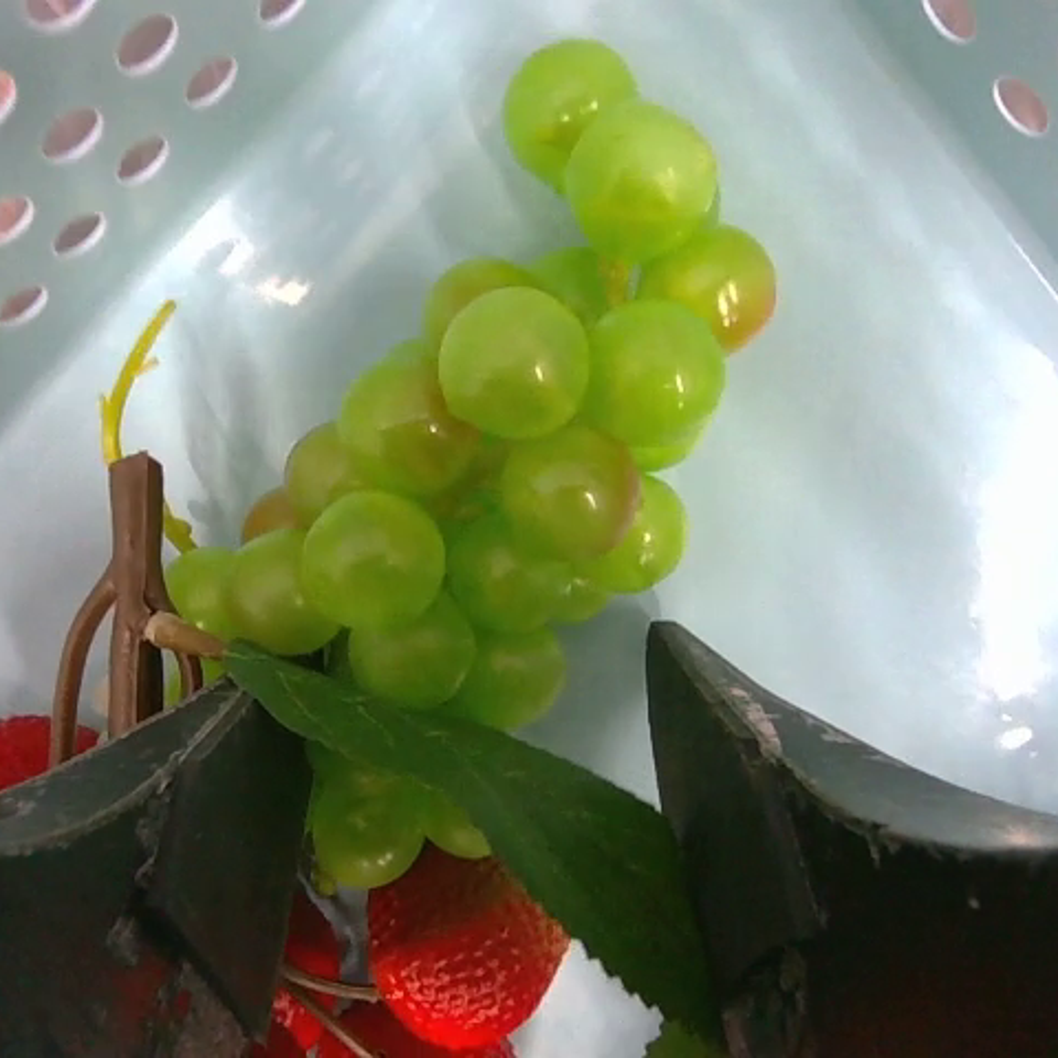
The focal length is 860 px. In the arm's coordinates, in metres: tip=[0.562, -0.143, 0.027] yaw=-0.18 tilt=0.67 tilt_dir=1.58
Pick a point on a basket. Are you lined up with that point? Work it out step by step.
Basket: pixel (935, 486)
Where the gripper would land if lowered straight down: (482, 638)
Offset right in the picture ≈ 0.072 m
Offset up in the picture ≈ 0.028 m
Picture right, in the arm's axes = (cos(yaw), sin(yaw)) = (cos(-0.18), sin(-0.18)) = (0.984, -0.179)
Picture up, in the arm's axes = (-sin(yaw), cos(yaw)) = (0.179, 0.984)
Move = offset right * picture right + offset up * picture up = 0.072 * (0.984, -0.179) + 0.028 * (0.179, 0.984) = (0.076, 0.015) m
New position = tip + move = (0.562, -0.143) + (0.076, 0.015) = (0.638, -0.128) m
Distance to move = sqrt(0.076^2 + 0.015^2) = 0.077 m
Lined up (within 0.02 m)? 0.077 >= 0.02, so no
